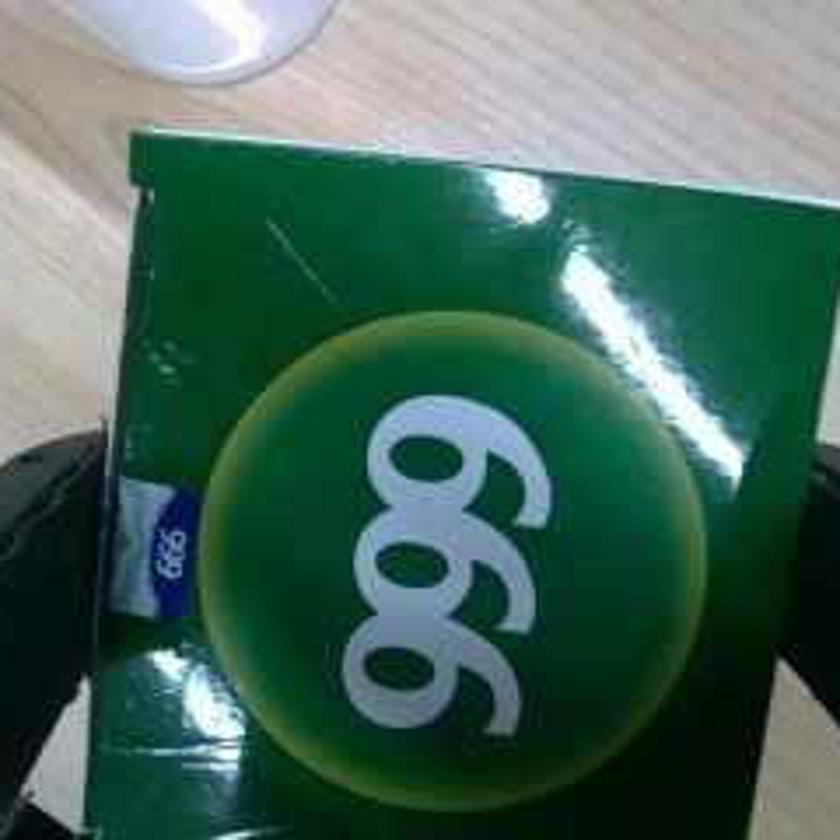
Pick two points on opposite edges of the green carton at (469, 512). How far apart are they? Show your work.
Real span ~ 6.8 cm
Opposite edges: (106, 483), (797, 539)
Span in the image = sqrt((797 - 106)**2 + (539 - 483)**2) = 693 px
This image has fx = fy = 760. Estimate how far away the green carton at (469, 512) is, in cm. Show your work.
Distance from the camera = focal length * real span / span in the image = 760 * 6.8 / 693 = 7.5 cm
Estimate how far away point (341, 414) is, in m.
0.074
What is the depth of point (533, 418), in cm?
7.3
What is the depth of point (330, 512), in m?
0.075
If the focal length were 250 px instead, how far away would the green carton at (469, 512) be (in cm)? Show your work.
Distance from the camera = focal length * real span / span in the image = 250 * 6.8 / 693 = 2.5 cm
